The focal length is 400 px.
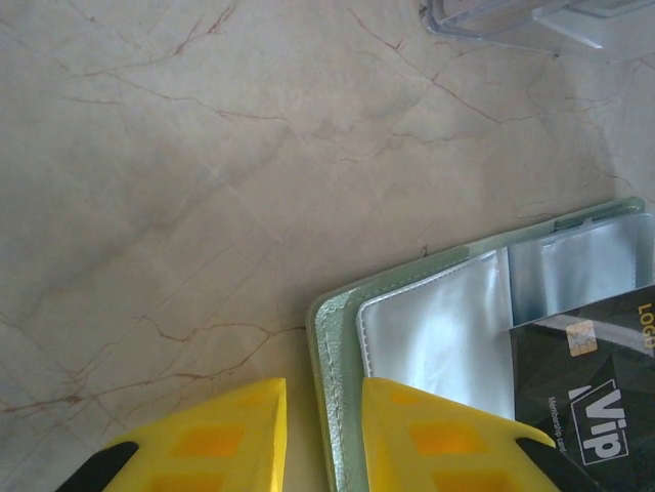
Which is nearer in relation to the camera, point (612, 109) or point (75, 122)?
point (75, 122)

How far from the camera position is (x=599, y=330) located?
4.89 inches

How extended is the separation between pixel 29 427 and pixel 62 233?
3.6 centimetres

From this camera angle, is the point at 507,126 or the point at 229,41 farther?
the point at 507,126

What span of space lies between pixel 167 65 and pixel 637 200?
0.191 meters

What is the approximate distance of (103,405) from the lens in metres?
0.078

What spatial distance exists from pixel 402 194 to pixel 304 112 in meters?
0.035

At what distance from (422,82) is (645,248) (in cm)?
11.7

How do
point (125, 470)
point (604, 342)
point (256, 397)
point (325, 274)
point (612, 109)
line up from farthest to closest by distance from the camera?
point (612, 109)
point (604, 342)
point (325, 274)
point (256, 397)
point (125, 470)

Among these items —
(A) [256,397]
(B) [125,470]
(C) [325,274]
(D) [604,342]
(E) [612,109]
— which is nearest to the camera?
(B) [125,470]

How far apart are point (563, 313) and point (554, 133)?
64 mm

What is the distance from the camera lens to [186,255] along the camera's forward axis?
0.084 m

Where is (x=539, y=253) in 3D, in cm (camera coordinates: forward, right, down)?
(12.9, 7.0, 0.2)

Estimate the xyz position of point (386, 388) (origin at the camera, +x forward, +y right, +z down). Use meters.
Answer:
(0.082, 0.013, 0.029)

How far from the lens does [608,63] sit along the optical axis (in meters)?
0.155

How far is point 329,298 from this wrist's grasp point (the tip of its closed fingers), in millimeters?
23

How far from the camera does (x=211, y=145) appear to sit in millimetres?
84

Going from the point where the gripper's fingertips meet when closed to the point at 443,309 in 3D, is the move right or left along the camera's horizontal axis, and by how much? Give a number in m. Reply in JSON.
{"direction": "right", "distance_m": 0.033}

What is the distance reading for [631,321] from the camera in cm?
12.2

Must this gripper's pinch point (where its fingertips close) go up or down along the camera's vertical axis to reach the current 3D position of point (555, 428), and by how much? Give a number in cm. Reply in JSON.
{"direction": "down", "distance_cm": 2.4}

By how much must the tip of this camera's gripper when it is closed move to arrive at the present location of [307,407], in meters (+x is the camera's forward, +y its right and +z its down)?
(0.008, -0.004, 0.005)

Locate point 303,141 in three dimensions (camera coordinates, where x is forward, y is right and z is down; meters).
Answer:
(0.095, -0.004, -0.025)

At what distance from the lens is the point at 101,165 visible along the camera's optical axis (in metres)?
0.075

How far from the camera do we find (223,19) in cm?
8.3

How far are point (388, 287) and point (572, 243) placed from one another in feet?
0.244

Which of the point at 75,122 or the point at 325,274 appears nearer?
the point at 75,122

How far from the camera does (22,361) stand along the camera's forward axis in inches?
2.80
